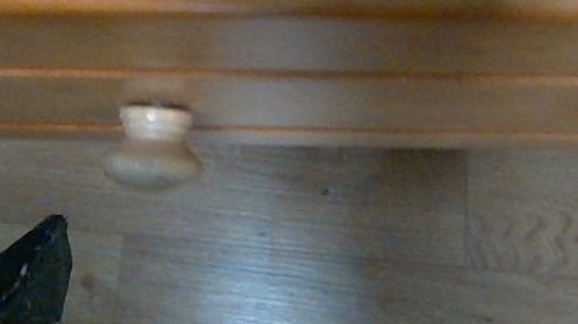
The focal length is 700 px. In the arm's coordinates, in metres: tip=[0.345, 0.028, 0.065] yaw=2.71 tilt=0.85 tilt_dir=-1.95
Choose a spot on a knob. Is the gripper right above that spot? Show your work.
Knob: at (152, 161)
Spot straight below the gripper: (329, 294)
Offset right in the picture ≈ -0.045 m
Offset up in the picture ≈ 0.023 m
Picture right, in the arm's axes = (cos(yaw), sin(yaw)) = (cos(2.71), sin(2.71)) = (-0.908, 0.418)
Picture up, in the arm's axes = (-sin(yaw), cos(yaw)) = (-0.418, -0.908)
Move = offset right × picture right + offset up × picture up = -0.045 × (-0.908, 0.418) + 0.023 × (-0.418, -0.908) = (0.031, -0.040) m
Goal = tip + move = (0.345, 0.028) + (0.031, -0.040) = (0.376, -0.012) m
Distance to move = √(0.031² + (-0.040)²) = 0.051 m
Lined up (within 0.02 m)? 0.051 ≥ 0.02, so no
